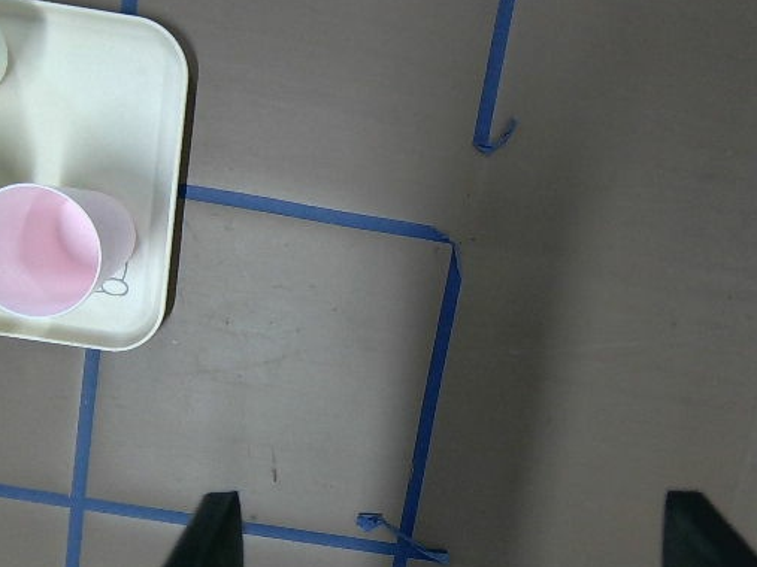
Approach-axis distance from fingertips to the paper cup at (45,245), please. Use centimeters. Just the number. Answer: 29.9
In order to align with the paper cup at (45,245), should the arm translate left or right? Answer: left
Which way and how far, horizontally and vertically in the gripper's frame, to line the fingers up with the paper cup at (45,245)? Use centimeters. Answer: left: 25.1, up: 3.1
